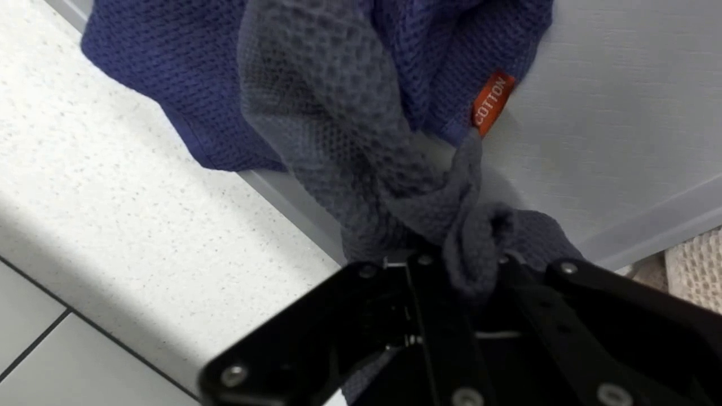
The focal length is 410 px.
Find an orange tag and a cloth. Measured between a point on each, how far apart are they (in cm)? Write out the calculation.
Orange tag: at (493, 101), depth ≈ 22.5 cm
Cloth: at (321, 74), depth ≈ 13.0 cm
Gap across the image ≈ 8.5 cm
Depth gap = 22.5 - 13.0 = 9.5 cm
Total distance = √(gap across the image² + depth gap²) = √(8.5² + 9.5²) = 12.7 cm
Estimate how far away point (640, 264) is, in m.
0.274
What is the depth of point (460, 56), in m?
0.216
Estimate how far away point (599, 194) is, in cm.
25.1
